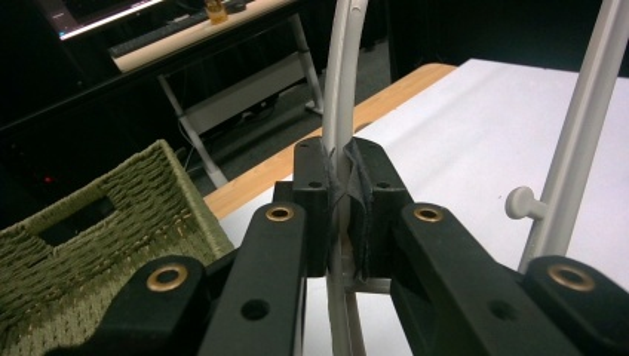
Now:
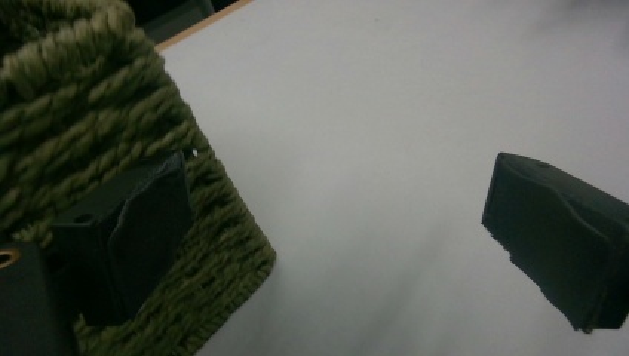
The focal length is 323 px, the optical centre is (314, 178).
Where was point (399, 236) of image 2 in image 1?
out of view
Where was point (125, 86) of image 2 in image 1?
moved
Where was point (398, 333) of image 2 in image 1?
out of view
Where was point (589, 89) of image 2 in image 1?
out of view
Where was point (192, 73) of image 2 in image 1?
hidden
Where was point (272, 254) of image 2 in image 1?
out of view
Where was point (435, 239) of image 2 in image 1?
out of view
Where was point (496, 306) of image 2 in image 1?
out of view
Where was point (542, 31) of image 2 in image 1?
out of view
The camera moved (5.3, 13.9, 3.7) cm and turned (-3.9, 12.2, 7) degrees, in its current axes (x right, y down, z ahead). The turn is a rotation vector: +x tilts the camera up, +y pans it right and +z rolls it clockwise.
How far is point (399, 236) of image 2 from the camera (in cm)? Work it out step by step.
Match in image 1: out of view, so can't triangulate
Estimated depth ≈ 15.4 cm
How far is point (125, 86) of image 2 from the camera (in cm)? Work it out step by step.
Match in image 1: it moved, so can't triangulate
Estimated depth ≈ 8.3 cm
